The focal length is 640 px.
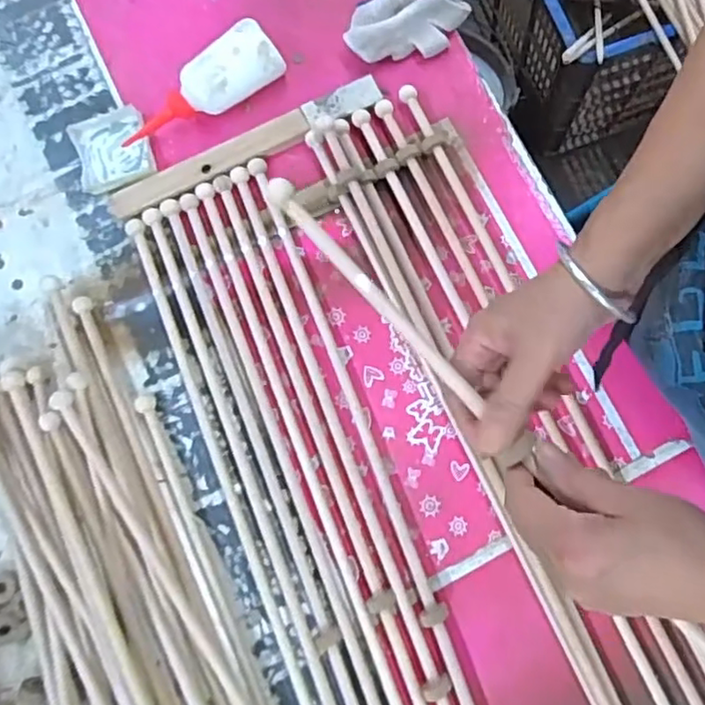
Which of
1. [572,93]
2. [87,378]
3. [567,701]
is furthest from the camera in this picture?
[572,93]

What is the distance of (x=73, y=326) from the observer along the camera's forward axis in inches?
26.27

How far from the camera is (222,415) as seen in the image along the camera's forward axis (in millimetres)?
647

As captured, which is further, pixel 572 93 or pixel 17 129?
pixel 572 93

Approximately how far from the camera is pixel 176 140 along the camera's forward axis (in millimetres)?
674

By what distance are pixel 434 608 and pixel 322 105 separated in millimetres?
488

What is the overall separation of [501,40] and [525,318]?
1.029m

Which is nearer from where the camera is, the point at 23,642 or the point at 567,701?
the point at 567,701

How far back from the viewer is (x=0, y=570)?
0.661m

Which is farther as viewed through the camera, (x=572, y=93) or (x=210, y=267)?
(x=572, y=93)

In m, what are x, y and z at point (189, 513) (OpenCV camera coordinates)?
(-0.144, 0.142, 0.643)

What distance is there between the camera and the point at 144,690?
619 millimetres

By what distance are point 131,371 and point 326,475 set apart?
0.705ft

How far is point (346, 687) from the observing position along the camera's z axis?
59.9 cm

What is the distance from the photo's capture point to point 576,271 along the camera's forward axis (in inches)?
13.56

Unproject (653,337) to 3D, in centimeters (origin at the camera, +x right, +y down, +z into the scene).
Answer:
(19.7, -1.0, 39.6)

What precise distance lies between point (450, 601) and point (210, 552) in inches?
8.77

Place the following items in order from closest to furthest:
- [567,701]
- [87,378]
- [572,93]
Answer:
[567,701] → [87,378] → [572,93]

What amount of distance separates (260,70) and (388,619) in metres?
0.525

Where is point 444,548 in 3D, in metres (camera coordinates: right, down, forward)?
(0.088, 0.175, 0.607)

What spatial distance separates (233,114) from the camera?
66.4cm

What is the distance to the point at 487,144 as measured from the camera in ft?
2.037

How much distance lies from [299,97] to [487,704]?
600 mm
